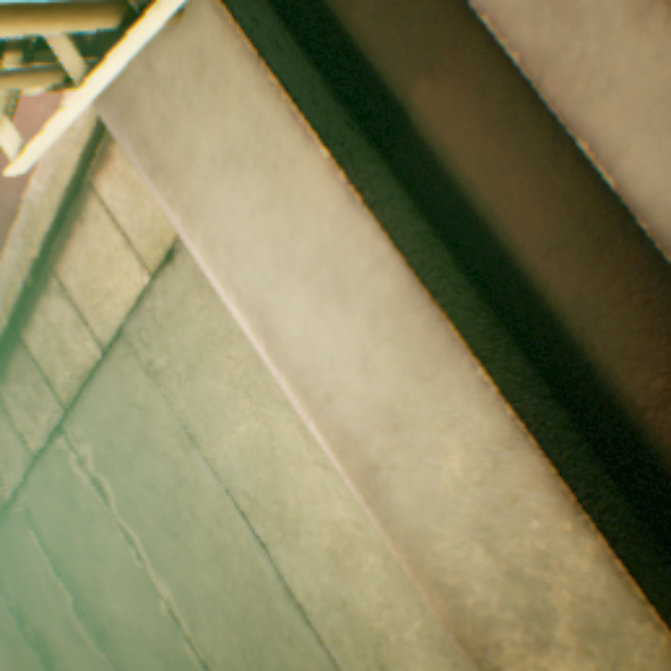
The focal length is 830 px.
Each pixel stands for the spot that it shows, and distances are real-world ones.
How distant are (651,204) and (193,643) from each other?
21.4ft

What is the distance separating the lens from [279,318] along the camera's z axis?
15.6 feet

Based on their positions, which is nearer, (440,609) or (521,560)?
(521,560)

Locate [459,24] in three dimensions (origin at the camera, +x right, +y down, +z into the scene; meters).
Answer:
(0.53, -1.37, 4.01)

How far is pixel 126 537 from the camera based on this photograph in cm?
839

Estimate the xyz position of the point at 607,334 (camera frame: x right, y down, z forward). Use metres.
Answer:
(1.21, 0.02, 3.94)

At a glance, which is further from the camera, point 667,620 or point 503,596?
point 503,596

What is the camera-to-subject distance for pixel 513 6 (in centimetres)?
344

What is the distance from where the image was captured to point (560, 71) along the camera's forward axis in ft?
11.1

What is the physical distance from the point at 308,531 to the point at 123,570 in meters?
3.18

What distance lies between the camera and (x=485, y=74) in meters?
3.99

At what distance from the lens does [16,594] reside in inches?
428

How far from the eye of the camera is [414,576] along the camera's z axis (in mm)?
4652

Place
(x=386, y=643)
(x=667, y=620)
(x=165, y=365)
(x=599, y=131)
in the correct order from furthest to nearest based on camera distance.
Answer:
1. (x=165, y=365)
2. (x=386, y=643)
3. (x=667, y=620)
4. (x=599, y=131)

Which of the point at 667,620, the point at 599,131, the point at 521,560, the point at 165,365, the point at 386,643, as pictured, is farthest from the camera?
the point at 165,365

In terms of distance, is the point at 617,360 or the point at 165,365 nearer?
the point at 617,360

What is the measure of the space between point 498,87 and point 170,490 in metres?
4.95

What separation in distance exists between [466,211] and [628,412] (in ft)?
3.99

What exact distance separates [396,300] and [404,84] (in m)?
1.05

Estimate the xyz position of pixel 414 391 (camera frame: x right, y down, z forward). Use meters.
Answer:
(0.38, 0.30, 4.26)

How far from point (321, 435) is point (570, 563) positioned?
1554 millimetres

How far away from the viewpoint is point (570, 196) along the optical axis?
3.88 meters

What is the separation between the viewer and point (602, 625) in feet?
12.9
